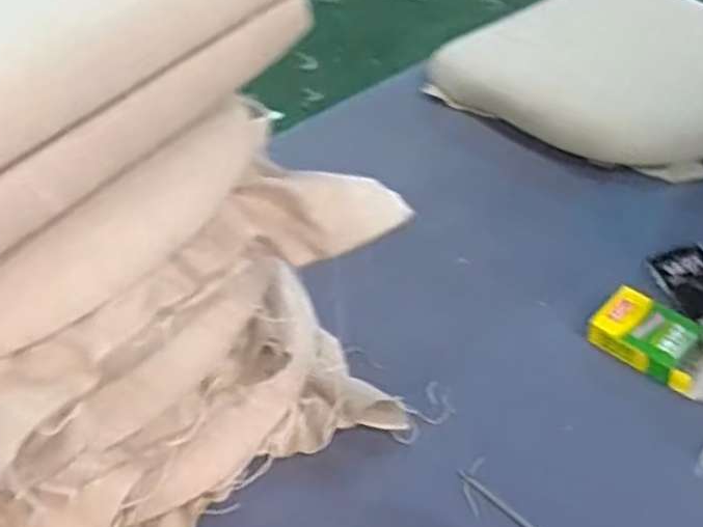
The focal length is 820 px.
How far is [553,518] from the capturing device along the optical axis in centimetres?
82.2

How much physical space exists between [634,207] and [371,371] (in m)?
0.429

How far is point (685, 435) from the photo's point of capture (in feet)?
2.746

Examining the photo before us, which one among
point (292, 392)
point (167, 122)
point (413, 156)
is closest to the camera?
point (167, 122)

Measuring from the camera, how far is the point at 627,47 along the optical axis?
1187mm

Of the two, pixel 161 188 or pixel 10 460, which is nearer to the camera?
pixel 10 460

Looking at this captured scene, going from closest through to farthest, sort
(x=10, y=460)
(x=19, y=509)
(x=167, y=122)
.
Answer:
(x=10, y=460) < (x=167, y=122) < (x=19, y=509)

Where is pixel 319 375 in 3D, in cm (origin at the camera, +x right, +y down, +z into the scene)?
(-3.6, 12.6, 92.8)

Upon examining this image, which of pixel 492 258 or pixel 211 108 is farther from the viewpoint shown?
pixel 492 258

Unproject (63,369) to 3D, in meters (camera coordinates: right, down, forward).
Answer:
(-0.204, 0.077, 0.606)

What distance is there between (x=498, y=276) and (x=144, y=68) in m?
0.558

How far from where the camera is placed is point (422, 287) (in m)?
1.030

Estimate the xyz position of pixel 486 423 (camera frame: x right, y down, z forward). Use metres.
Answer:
(0.150, 0.178, 0.892)

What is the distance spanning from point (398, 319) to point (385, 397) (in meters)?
0.151

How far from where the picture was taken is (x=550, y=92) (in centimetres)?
124.0

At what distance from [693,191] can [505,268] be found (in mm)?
305

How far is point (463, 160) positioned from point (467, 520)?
550mm

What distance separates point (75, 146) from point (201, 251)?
135mm

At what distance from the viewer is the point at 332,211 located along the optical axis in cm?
72.9

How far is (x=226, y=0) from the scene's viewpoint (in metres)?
0.648

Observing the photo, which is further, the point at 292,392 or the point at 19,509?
the point at 292,392

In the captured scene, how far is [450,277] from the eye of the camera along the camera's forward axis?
103.8cm

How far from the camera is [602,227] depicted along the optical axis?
41.22 inches
